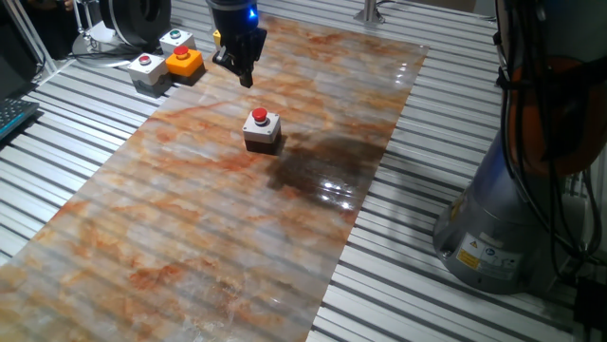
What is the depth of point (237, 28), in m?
0.713
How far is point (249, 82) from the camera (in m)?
0.838
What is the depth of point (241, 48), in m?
0.754
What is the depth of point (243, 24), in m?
0.709
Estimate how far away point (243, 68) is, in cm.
79.0
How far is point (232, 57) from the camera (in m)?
0.785
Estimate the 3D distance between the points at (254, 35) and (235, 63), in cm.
6.4
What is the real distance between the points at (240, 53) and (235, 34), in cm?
4.8
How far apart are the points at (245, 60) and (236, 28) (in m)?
0.073
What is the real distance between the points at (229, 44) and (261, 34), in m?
0.087
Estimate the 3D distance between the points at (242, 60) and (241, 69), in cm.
2.4
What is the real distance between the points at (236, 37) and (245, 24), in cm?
3.8
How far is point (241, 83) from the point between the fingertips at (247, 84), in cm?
1.8
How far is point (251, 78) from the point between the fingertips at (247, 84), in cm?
1.9
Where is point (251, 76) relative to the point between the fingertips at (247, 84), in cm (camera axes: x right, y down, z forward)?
1.1, -1.1, -1.6
